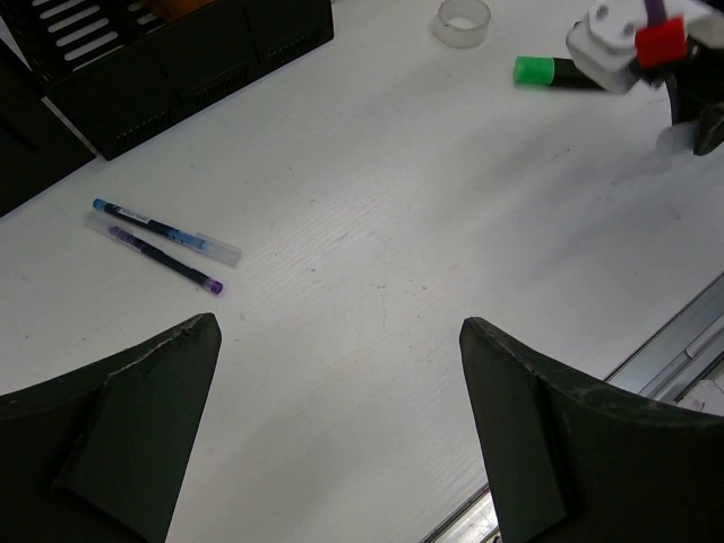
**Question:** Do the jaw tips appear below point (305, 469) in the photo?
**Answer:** No

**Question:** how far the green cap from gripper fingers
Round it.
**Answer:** 37 centimeters

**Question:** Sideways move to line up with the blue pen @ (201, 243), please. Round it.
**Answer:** Left 12 centimeters

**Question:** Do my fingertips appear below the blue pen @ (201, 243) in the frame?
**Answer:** Yes

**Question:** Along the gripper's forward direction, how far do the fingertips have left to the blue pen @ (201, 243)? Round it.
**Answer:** 17 centimeters

